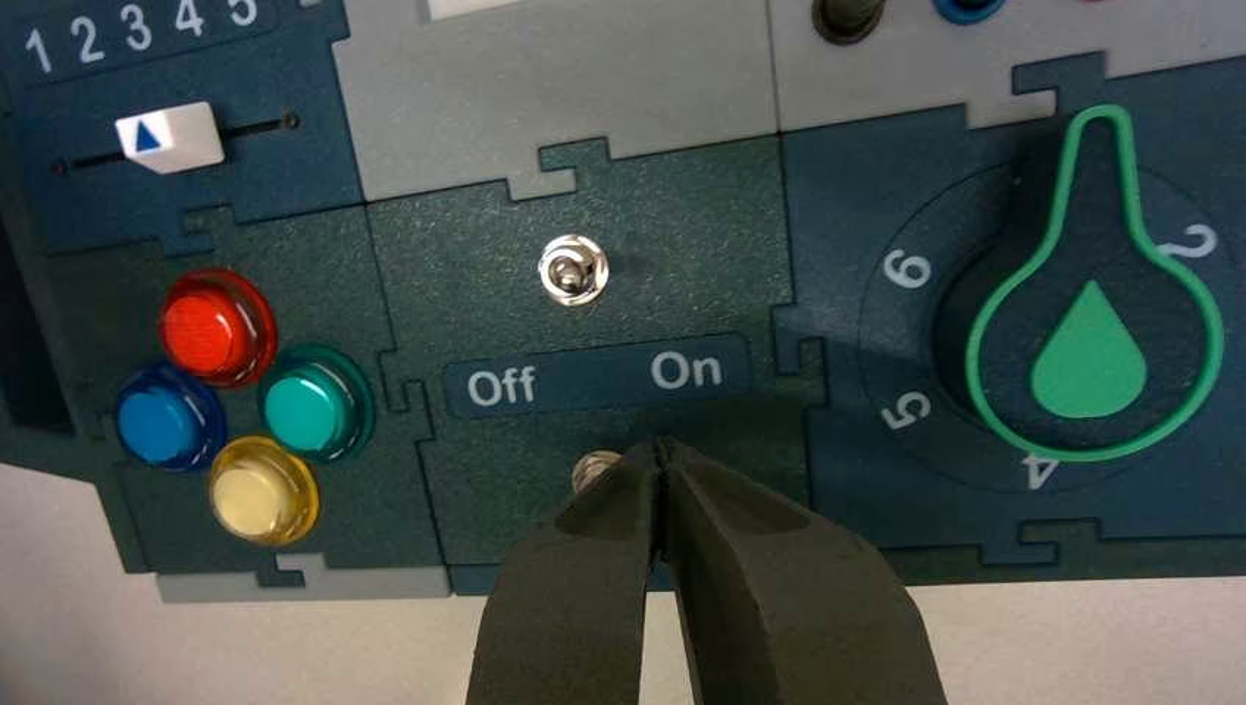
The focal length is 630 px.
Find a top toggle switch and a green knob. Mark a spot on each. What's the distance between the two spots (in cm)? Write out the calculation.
Top toggle switch: pixel (570, 270), depth ≈ 14.7 cm
Green knob: pixel (1090, 328), depth ≈ 11.2 cm
Gap in the image plane ≈ 9.8 cm
Depth gap = 14.7 - 11.2 = 3.5 cm
Total distance = sqrt(gap in the image plane^2 + depth gap^2) = sqrt(9.8^2 + 3.5^2) = 10.4 cm
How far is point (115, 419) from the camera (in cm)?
17.1
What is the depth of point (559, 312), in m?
0.151
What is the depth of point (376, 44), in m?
0.144
